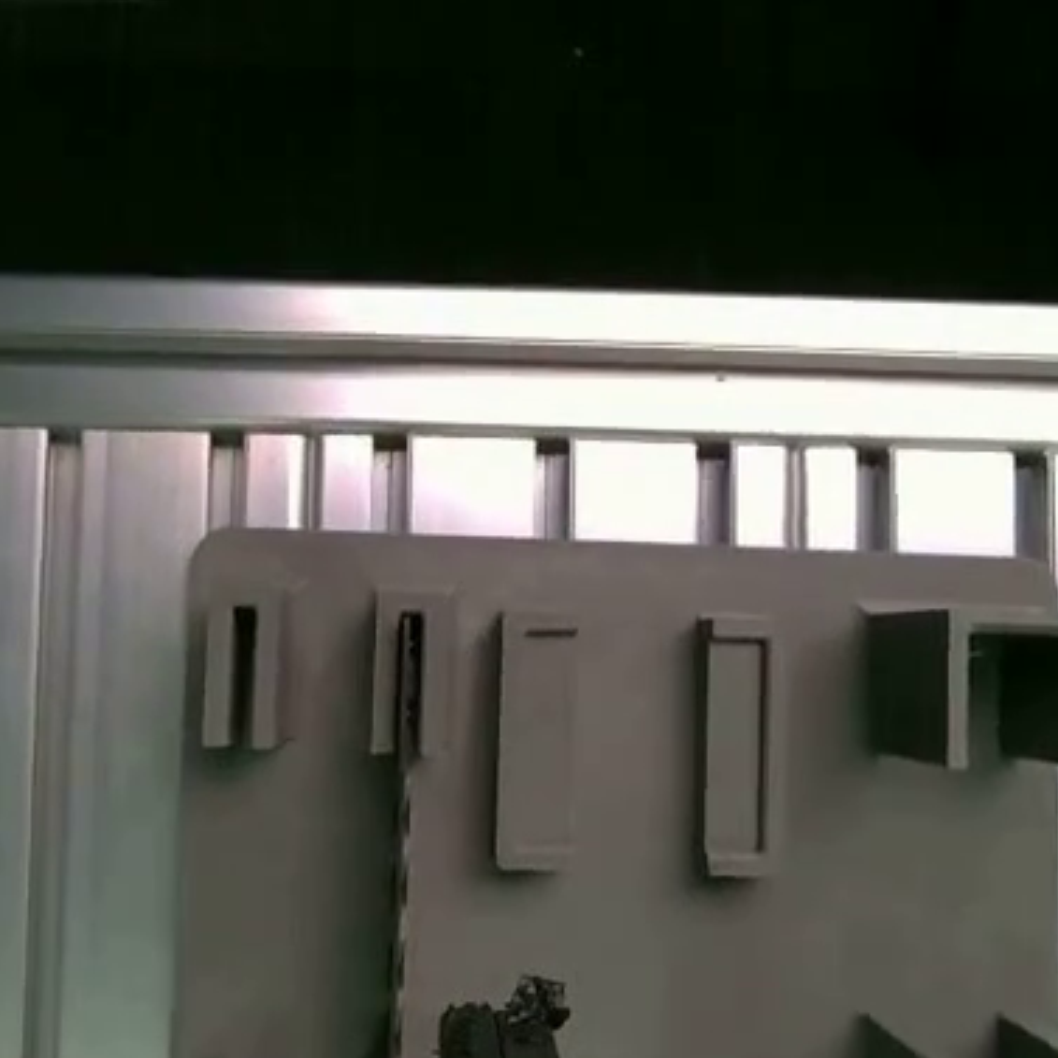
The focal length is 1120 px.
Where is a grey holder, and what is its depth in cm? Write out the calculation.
Position in the image: (736, 792)
Opposite edges: (179, 863), (1057, 895)
Size in the image = sqrt((1057 - 179)^2 + (895 - 863)^2) = 879 px
Physical size: about 20.8 cm
Distance from the camera = focal length * physical size / size in the image = 1120 * 20.8 / 879 = 26.5 cm
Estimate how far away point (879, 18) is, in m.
1.118
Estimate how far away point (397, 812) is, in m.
0.256
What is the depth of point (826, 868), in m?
0.261
